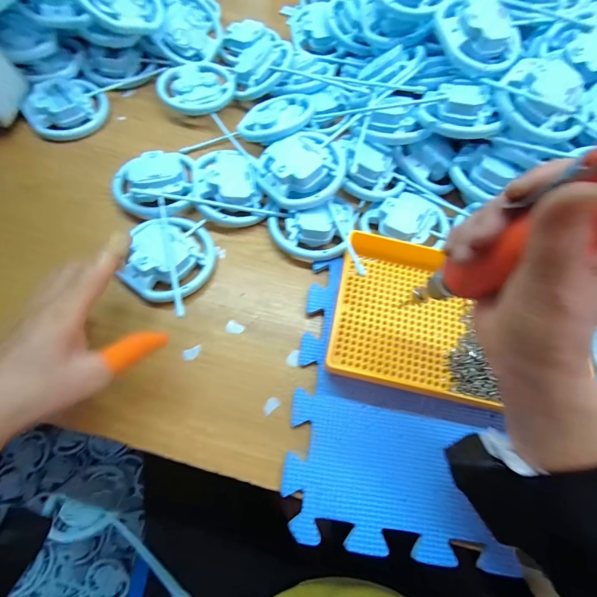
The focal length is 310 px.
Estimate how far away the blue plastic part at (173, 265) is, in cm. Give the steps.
Edge pixels: (117, 272), (213, 272)
True size ≈ 10.1 cm
Size in pixels = 213 − 117 = 96 px
Depth = focal length × true size / size in pixels = 310 × 10.1 / 96 = 32.6 cm
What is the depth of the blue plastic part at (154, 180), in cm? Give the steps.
Edge pixels: (110, 187), (192, 187)
True size ≈ 9.6 cm
Size in pixels = 192 − 110 = 82 px
Depth = focal length × true size / size in pixels = 310 × 9.6 / 82 = 36.3 cm
